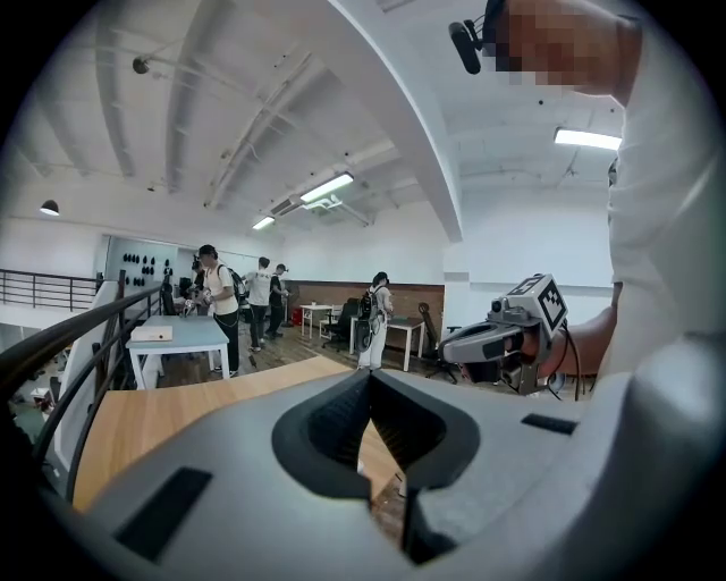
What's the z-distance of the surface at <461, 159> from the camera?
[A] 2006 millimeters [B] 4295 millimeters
A

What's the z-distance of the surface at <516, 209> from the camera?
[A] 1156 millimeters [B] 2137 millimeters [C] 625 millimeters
B

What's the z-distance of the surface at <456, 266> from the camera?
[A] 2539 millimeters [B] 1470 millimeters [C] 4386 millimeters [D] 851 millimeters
A

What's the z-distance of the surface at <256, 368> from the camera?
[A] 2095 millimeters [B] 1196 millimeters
A

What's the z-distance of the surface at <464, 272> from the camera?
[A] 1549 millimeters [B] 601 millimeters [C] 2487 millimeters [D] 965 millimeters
C

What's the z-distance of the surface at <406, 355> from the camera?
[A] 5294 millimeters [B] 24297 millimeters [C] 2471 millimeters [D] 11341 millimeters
C

